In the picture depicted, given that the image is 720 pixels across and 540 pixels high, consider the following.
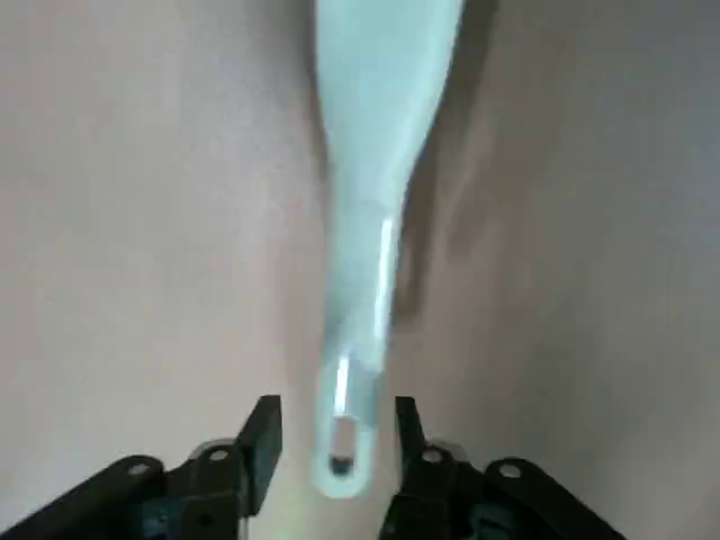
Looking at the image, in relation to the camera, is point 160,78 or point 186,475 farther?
point 160,78

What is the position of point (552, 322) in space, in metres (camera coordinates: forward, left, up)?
(0.222, -0.098, -0.024)

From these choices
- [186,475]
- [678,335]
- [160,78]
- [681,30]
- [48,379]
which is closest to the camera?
[186,475]

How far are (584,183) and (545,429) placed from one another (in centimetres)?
16.2

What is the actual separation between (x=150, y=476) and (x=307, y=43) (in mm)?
148

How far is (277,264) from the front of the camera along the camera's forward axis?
0.711 ft

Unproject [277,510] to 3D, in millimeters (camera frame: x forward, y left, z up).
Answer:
(352, 69, -190)

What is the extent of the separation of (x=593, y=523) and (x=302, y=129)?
6.25 inches

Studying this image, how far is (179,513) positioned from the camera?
0.08 meters

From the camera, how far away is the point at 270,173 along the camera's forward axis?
0.19 m

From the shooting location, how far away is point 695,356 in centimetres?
22.7

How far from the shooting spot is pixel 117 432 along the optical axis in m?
0.31

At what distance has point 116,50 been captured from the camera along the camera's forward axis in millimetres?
166

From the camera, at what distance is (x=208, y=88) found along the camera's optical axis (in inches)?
6.74

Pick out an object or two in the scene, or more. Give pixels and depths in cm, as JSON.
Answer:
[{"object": "brush", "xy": [378, 170], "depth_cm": 12.8}]

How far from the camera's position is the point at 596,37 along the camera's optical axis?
0.494ft

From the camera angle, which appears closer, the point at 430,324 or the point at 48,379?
the point at 430,324

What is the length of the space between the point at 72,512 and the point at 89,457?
30.2 centimetres
